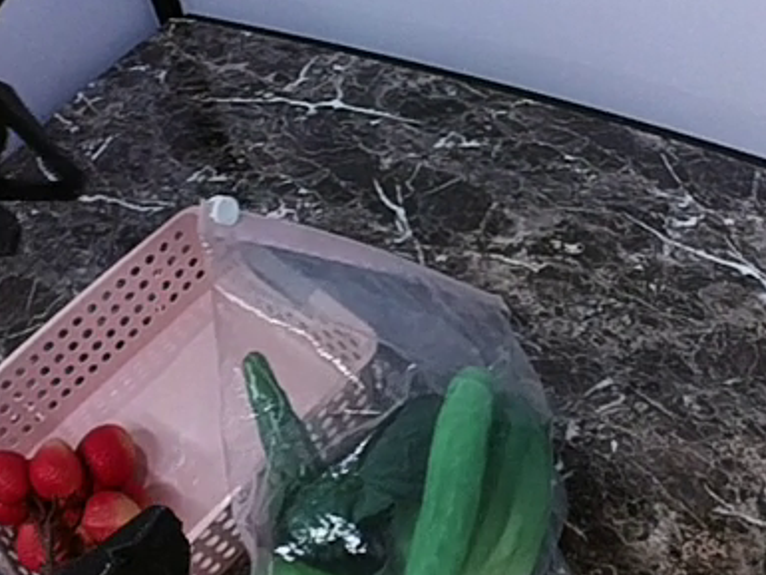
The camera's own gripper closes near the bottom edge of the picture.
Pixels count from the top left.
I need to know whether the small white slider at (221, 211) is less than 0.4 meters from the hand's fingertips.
yes
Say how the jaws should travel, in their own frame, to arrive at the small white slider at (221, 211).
0.131 meters left, then 0.055 meters down, then 0.237 meters forward
